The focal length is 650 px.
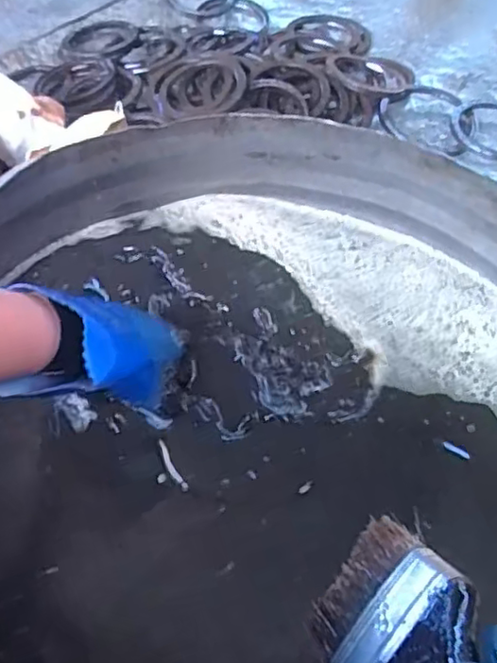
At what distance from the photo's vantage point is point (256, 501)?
46.0 cm

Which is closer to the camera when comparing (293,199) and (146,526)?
(146,526)

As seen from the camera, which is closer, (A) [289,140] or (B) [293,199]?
(A) [289,140]

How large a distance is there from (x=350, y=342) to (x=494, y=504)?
0.165 metres

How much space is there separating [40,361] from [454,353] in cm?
32.3

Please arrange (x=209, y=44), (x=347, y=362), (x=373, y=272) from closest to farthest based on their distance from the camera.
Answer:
(x=347, y=362), (x=373, y=272), (x=209, y=44)

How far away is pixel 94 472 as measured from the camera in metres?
0.464

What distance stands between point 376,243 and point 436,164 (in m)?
0.096

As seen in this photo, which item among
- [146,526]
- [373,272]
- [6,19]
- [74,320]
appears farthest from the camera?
[6,19]

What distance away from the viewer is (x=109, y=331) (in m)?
0.418

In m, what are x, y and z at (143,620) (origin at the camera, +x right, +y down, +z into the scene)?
(-0.069, 0.188, 0.416)

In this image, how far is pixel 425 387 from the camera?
1.675 ft

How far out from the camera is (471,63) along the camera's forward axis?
45.46 inches

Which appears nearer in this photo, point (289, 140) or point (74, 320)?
point (74, 320)

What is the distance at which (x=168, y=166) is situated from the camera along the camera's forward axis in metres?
0.565

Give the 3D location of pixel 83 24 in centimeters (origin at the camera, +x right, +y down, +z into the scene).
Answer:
(-30.2, -56.4, 120.9)

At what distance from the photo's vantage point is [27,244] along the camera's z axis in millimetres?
554

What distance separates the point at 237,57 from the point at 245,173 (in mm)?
587

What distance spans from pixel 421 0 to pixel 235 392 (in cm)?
108.8

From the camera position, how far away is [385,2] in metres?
1.263

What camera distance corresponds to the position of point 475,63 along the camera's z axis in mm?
1155

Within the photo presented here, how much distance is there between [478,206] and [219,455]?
0.286m

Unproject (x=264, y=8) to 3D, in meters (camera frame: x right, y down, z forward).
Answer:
(0.030, -0.611, 1.242)
